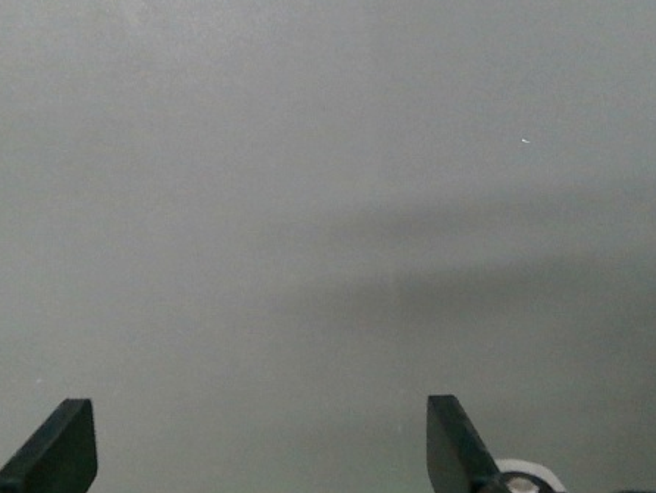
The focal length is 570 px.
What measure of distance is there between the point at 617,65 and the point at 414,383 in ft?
1.209

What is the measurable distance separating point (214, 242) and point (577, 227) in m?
0.360

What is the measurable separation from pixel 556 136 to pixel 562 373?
0.251m

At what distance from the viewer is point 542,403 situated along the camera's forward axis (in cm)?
62.9

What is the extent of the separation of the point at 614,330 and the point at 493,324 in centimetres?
12.7

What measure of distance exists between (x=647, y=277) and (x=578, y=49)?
0.241 m

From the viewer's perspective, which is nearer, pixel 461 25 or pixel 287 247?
pixel 461 25

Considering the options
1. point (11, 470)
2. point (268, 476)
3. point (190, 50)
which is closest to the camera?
point (11, 470)

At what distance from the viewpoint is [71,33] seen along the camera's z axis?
19.67 inches

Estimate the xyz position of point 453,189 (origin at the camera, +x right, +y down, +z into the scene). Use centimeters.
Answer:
(12.1, -5.6, 55.8)

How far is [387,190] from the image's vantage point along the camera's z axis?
55.5cm

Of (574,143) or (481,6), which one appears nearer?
(481,6)

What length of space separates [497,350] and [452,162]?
0.676 ft

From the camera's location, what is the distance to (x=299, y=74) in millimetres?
520

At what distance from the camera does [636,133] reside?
550 millimetres

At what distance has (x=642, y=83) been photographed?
0.537 metres

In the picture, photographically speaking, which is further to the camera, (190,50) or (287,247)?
(287,247)

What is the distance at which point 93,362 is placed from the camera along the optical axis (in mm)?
593

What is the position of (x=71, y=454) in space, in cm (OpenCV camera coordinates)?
(-6.2, 5.0, 13.6)

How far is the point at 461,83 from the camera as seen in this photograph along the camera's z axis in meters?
0.529

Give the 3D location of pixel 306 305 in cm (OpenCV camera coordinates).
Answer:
(-2.2, 5.9, 58.5)

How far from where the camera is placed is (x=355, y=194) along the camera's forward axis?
555 mm

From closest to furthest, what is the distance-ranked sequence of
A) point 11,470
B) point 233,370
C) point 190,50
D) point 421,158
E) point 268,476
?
point 11,470, point 190,50, point 421,158, point 233,370, point 268,476
